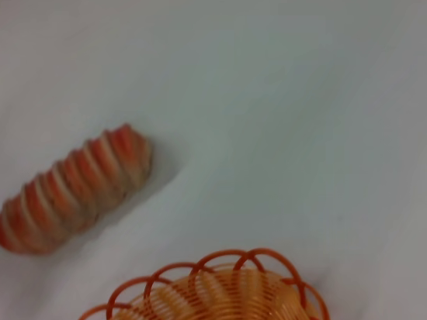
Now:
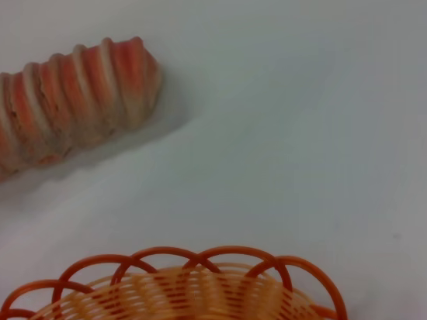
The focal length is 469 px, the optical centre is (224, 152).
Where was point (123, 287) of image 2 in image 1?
[152, 299]
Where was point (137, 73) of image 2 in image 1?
[131, 149]
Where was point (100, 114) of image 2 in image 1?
[112, 184]
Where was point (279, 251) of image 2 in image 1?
[257, 248]
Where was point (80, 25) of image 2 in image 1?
[84, 121]
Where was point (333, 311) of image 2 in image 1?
[292, 278]
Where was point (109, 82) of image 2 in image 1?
[112, 160]
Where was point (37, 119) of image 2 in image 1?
[69, 200]
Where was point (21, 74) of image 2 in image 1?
[51, 171]
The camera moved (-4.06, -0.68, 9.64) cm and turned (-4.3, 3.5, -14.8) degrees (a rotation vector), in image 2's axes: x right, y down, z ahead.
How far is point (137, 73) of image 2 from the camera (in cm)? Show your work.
Match in image 1: (131, 149)
Lens distortion: small
Corrected for the turn = (131, 149) rotated by (4.3, -3.5, 14.8) degrees = (109, 86)
Disparity in x = 109 - 137 = -28 px
Pixels from centre = 109 - 224 = -115 px
Depth = (focal length * move right - pixels from centre * move ahead) / disparity = (469 * (-4.06) - (-115) * 9.64) / (-28) = (-1904.14 - (-1108.6)) / (-28) = -795.54 / (-28) = 28.4 cm
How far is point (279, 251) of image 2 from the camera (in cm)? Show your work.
Match in image 1: (257, 248)
Lens distortion: small
Corrected for the turn = (257, 248) rotated by (4.3, -3.5, 14.8) degrees = (208, 214)
Disparity in x = 208 - 279 = -71 px
Pixels from centre = 208 - 224 = -16 px
Depth = (focal length * move right - pixels from centre * move ahead) / disparity = (469 * (-4.06) - (-16) * 9.64) / (-71) = (-1904.14 - (-154.24)) / (-71) = -1749.9 / (-71) = 24.6 cm
